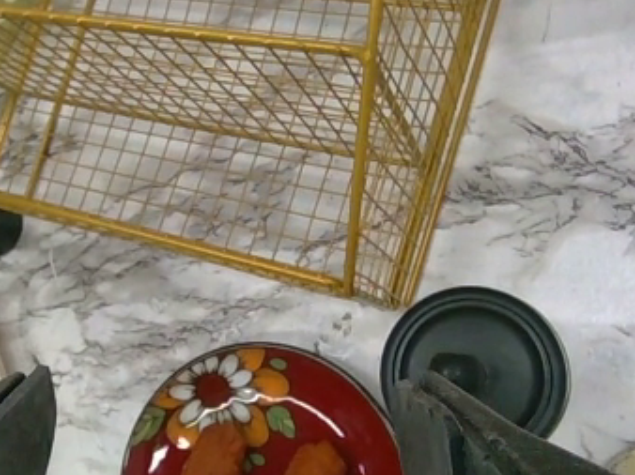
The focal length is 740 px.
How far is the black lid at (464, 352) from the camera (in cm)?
23.9
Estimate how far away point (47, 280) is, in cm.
45.8
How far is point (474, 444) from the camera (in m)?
0.10
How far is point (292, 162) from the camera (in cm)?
40.4
